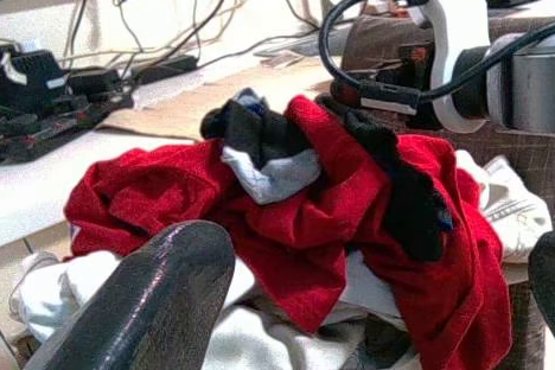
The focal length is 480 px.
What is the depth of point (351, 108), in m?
0.348
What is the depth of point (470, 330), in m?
0.340
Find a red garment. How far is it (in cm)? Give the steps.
Location: (452, 300)
Edges: (278, 302), (341, 127)
Size in pixels = √((341 - 278)² + (302 - 127)²) = 186 px
True size ≈ 13.0 cm
Distance from the camera = focal length × true size / size in pixels = 480 × 13.0 / 186 = 33.5 cm
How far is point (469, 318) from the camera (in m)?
0.328
